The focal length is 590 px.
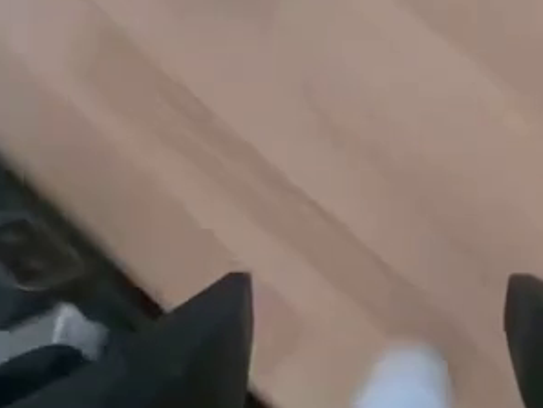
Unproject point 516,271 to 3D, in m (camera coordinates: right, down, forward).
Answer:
(0.111, 0.031, 0.258)

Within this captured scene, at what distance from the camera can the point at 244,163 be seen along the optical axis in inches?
11.39

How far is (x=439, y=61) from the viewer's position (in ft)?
0.839

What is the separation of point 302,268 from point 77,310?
0.118 metres

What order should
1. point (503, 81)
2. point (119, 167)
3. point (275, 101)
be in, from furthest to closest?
point (119, 167) > point (275, 101) > point (503, 81)

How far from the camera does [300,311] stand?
29.1 cm

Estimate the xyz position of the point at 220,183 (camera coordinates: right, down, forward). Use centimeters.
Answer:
(-2.4, -1.0, 29.5)

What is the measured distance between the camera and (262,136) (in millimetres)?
285

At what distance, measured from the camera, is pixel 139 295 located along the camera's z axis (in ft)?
1.029

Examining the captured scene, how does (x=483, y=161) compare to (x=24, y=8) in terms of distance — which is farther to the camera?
(x=24, y=8)

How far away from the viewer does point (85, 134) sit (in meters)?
0.313

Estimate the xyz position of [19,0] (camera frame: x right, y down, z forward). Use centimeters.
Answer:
(-12.8, -10.4, 31.5)

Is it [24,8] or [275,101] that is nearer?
[275,101]

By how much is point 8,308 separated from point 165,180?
0.092 metres

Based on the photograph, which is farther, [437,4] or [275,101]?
[275,101]

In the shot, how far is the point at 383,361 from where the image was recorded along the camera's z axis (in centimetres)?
28.1

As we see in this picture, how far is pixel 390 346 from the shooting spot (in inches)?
11.03

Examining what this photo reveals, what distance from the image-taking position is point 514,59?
246mm

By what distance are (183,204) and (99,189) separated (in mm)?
47

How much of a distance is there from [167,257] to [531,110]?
0.189 metres

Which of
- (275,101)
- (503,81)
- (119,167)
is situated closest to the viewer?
(503,81)

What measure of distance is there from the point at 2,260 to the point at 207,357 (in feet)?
0.710

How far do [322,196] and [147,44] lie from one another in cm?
11.4
